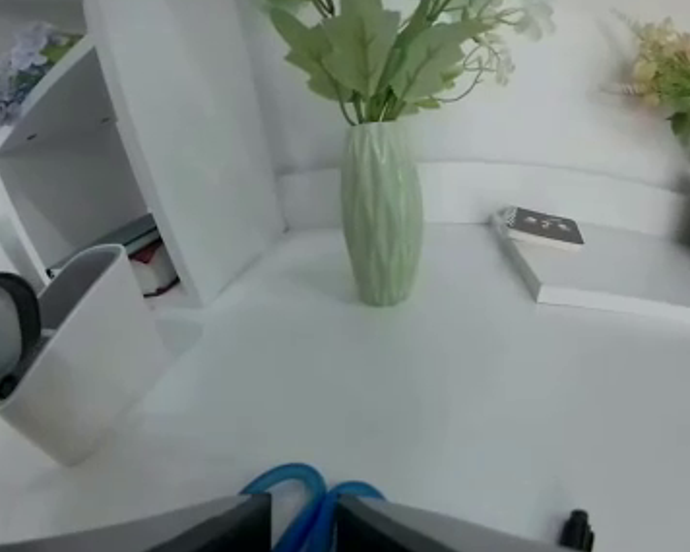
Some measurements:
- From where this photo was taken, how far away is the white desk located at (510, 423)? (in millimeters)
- Around 126 millimeters.
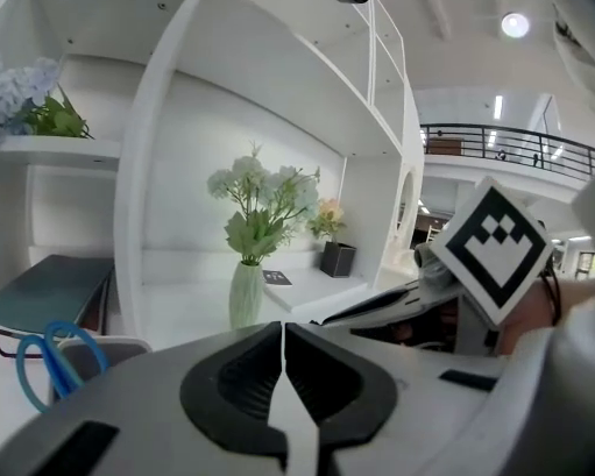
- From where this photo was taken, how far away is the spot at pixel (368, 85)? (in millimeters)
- Around 347 millimeters.
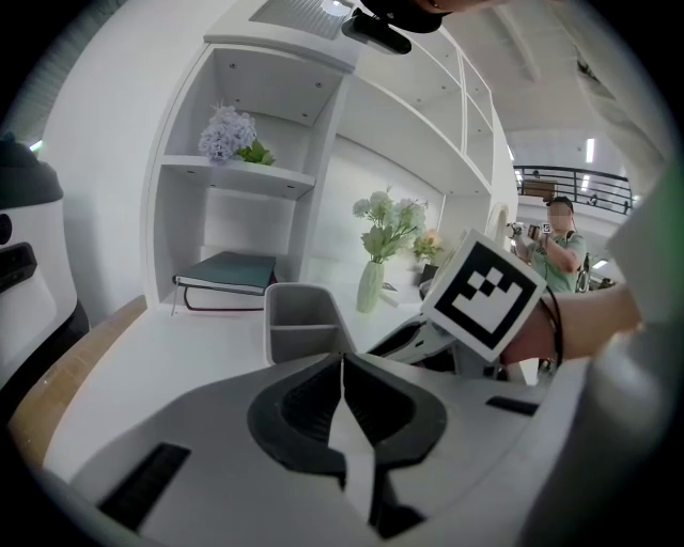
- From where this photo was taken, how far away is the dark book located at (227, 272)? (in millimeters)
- Around 248 millimeters.
